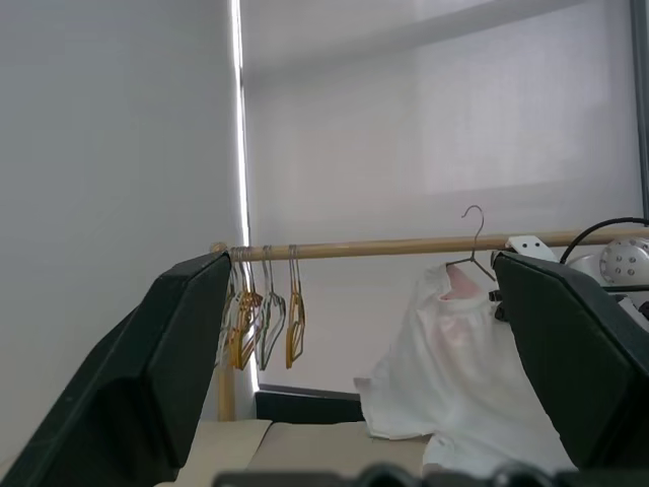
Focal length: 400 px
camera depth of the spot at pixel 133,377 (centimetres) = 6
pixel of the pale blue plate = Not found.
